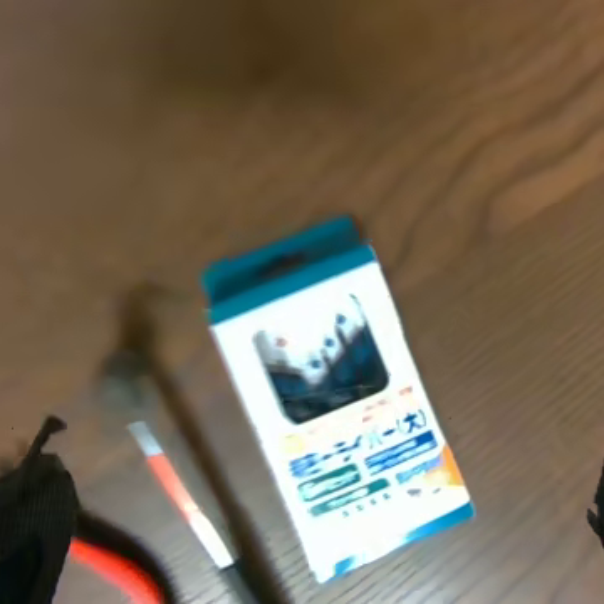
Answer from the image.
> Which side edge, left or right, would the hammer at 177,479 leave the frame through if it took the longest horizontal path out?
right
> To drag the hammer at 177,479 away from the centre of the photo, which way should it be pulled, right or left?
left
